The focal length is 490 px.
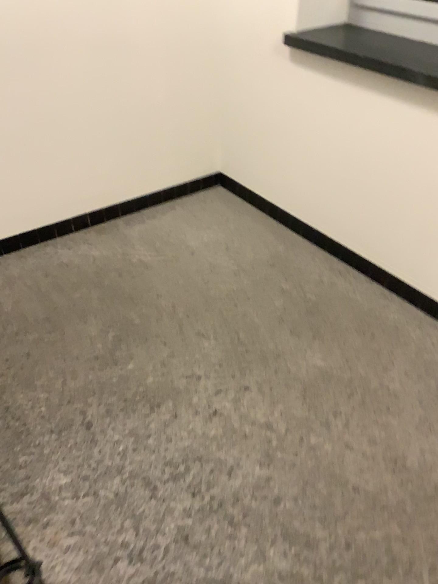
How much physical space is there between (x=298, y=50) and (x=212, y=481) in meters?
1.93

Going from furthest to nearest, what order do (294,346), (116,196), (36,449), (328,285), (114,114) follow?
(116,196), (114,114), (328,285), (294,346), (36,449)

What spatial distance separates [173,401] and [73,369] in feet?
1.47

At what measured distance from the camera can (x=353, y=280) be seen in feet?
8.05

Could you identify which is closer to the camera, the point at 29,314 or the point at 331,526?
the point at 331,526

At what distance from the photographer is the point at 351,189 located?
235cm

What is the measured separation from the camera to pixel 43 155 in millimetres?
2469

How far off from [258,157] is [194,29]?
0.76 meters

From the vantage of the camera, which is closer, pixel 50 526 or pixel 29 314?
pixel 50 526

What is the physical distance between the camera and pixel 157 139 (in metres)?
2.84

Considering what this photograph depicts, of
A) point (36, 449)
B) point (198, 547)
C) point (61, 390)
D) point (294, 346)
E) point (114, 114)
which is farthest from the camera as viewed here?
point (114, 114)

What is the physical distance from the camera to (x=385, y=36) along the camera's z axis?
7.39ft

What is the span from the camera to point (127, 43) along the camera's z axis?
96.0 inches

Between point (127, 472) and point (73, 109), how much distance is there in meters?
1.76

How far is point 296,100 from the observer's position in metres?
2.43

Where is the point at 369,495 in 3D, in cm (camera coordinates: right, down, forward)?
(49, 68, 158)

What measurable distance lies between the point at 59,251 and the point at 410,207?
5.88 feet

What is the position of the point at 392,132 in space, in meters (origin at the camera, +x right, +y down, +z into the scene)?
(0.73, -0.65, 2.05)

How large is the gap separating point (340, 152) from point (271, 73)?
1.89 feet

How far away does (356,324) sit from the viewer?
2207 millimetres

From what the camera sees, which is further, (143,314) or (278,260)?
(278,260)

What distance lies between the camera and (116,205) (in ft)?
9.50

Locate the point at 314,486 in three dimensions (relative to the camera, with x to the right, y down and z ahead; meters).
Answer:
(0.32, 0.66, 1.60)
